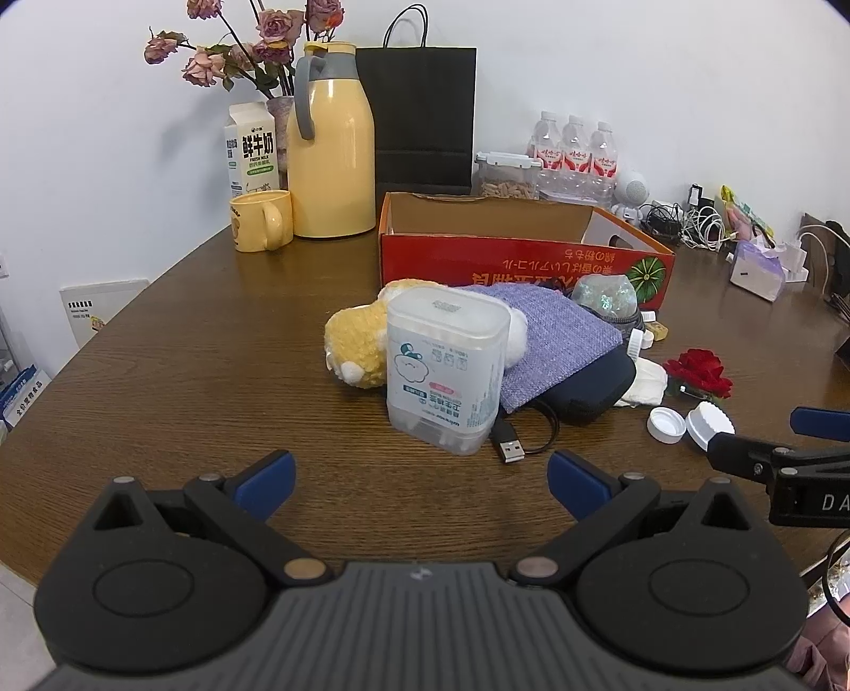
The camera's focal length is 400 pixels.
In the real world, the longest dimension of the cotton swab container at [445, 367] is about 9 cm.
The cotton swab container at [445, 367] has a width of 7 cm.
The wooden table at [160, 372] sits 29 cm from the camera.
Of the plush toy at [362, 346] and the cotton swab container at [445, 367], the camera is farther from the plush toy.
